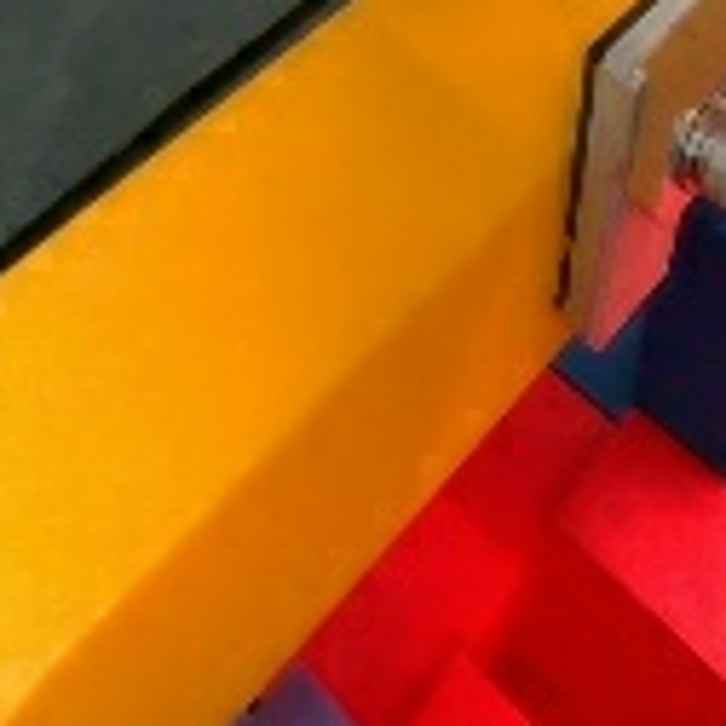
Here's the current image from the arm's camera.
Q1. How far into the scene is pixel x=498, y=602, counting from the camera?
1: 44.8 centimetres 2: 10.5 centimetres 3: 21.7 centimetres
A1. 3: 21.7 centimetres

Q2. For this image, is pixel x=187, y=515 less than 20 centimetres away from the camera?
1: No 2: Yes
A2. 2: Yes

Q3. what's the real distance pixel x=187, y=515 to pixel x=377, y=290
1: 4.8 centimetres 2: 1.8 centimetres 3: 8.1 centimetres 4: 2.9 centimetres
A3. 4: 2.9 centimetres

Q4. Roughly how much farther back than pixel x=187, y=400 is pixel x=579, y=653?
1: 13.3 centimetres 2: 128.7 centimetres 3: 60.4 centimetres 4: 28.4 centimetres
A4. 1: 13.3 centimetres

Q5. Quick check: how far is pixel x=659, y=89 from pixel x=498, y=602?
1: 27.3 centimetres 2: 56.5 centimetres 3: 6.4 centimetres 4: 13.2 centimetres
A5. 4: 13.2 centimetres

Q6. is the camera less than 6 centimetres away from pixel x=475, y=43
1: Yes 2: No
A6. 2: No

